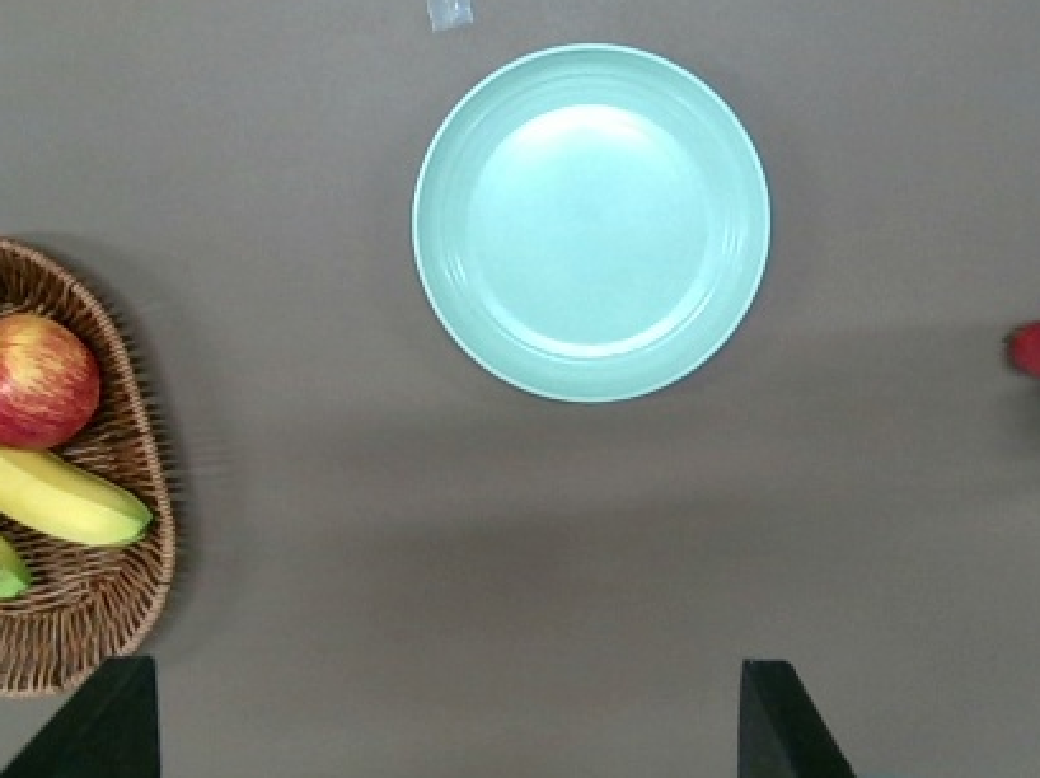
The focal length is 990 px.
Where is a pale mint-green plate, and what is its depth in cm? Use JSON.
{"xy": [593, 222], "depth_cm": 56.3}
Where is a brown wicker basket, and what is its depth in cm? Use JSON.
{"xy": [115, 428], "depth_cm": 58.5}
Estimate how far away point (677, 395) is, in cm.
57.9
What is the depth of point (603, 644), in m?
0.599
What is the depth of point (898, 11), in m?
0.547
